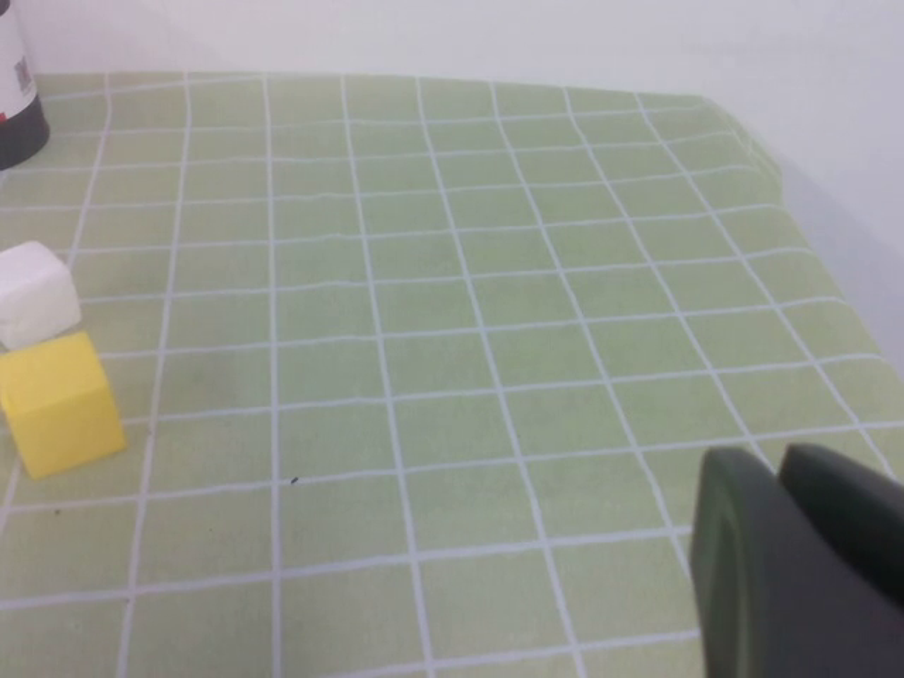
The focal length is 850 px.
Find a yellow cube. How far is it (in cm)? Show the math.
Pixel: (58, 403)
Edge pixels: (38, 345), (76, 464)
Apparent size = sqrt((76 - 38)**2 + (464 - 345)**2) = 125 px
True size ~ 4.8 cm
Depth = focal length * true size / apparent size = 850 * 4.8 / 125 = 32.6 cm
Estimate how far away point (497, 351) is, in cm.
39.6
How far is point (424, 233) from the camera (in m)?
0.465
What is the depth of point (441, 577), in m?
0.303
